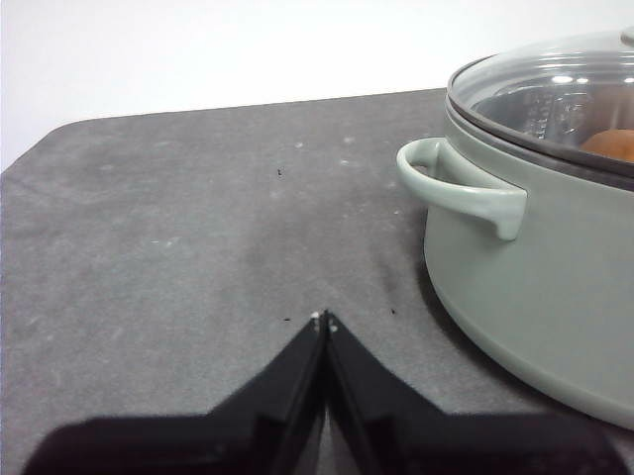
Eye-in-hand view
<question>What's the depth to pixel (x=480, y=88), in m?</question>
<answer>The depth is 0.287 m.</answer>
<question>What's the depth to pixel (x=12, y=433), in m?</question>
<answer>The depth is 0.239 m.</answer>
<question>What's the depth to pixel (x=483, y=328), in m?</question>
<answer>The depth is 0.230 m.</answer>
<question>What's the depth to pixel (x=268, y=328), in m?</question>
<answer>The depth is 0.295 m.</answer>
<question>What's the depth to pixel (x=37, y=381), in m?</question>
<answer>The depth is 0.269 m.</answer>
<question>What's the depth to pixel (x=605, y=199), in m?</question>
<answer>The depth is 0.163 m.</answer>
